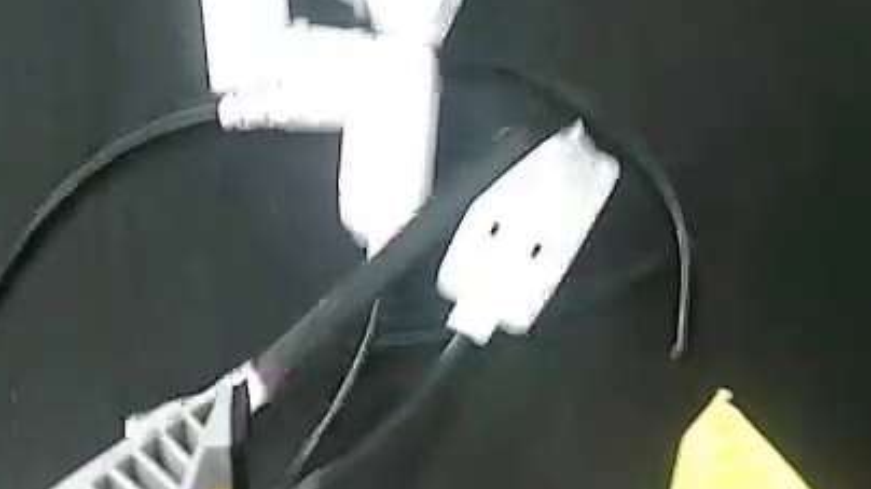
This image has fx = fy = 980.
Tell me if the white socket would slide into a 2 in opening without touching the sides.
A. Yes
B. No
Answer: A
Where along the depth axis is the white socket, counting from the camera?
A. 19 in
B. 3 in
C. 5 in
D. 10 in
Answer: D
